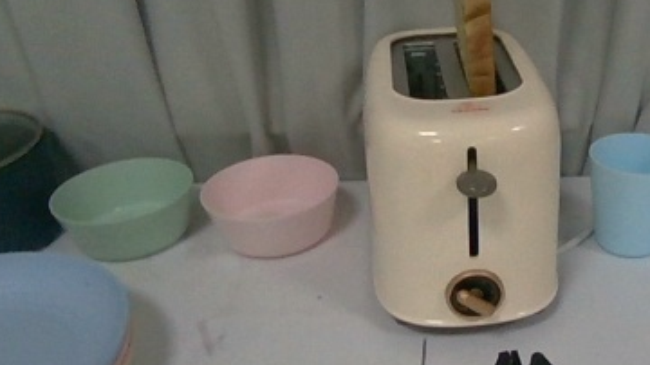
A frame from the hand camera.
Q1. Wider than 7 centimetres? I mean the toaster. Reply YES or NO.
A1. YES.

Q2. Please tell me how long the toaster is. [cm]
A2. 18.2

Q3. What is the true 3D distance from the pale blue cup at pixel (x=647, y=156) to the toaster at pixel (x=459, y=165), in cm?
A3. 22.7

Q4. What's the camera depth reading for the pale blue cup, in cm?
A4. 59.9

